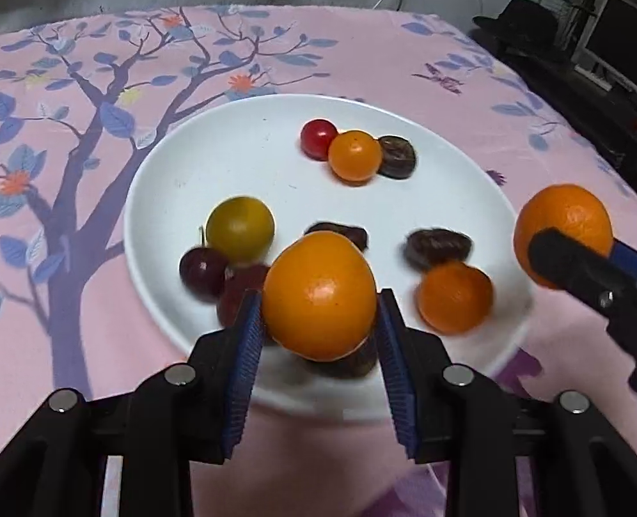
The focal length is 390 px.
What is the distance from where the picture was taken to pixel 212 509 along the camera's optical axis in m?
0.145

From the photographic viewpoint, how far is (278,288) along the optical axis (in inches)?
4.40

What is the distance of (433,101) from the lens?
403mm

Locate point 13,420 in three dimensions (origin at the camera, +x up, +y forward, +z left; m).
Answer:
(-0.088, 0.141, 0.150)

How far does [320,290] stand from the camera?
0.107 metres

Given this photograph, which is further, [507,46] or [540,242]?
[507,46]

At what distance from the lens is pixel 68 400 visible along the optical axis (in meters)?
0.066

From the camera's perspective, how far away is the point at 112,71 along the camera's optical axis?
1.069 ft

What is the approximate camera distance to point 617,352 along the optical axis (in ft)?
0.751

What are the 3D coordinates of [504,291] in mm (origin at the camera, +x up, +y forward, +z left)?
(-24, 228, -117)

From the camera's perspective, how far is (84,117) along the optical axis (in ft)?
0.915

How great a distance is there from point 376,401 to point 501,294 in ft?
0.378

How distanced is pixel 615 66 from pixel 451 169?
132.7cm

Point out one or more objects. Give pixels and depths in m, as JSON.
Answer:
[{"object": "yellow-green fruit", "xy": [240, 230], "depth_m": 0.199}, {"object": "white plate", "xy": [221, 155], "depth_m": 0.269}, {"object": "red tomato", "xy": [318, 137], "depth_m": 0.282}]

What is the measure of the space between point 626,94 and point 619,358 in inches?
51.07

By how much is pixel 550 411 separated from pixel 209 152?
25.7 centimetres

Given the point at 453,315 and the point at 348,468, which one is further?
the point at 453,315

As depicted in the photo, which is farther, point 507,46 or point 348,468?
point 507,46
